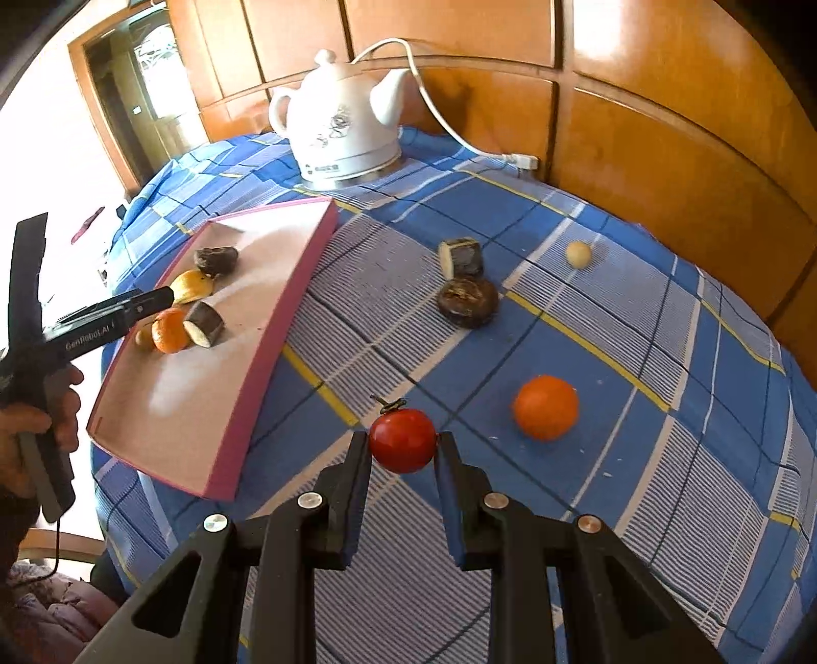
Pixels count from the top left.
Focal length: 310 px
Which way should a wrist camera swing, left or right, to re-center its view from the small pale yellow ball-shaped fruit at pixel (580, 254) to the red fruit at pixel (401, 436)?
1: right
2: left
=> 2
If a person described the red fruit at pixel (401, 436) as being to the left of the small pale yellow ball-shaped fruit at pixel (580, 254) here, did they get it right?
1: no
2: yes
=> 2
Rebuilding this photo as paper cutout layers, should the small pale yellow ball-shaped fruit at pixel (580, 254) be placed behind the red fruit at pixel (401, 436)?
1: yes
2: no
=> 1
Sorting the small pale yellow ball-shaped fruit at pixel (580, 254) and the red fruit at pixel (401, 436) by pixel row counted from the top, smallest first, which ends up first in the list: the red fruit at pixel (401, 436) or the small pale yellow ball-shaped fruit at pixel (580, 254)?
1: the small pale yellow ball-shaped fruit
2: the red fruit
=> 1
